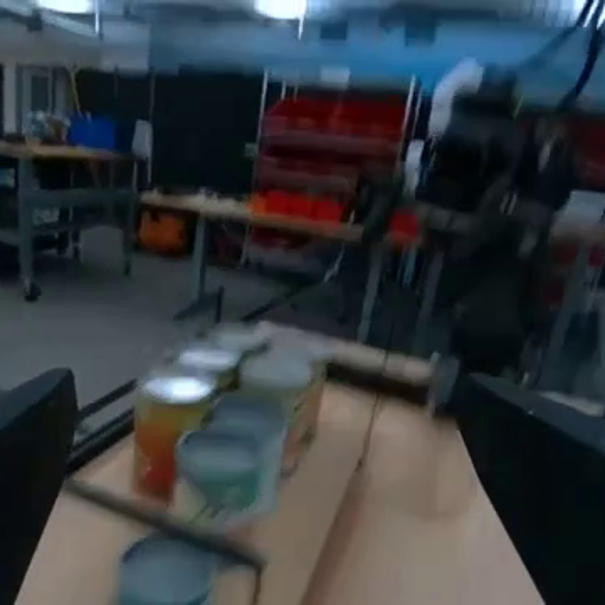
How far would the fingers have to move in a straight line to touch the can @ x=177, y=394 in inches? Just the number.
13.2
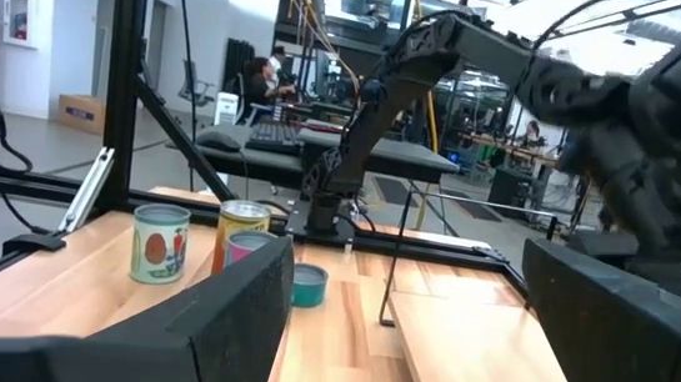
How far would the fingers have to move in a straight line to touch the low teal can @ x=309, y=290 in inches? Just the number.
17.5
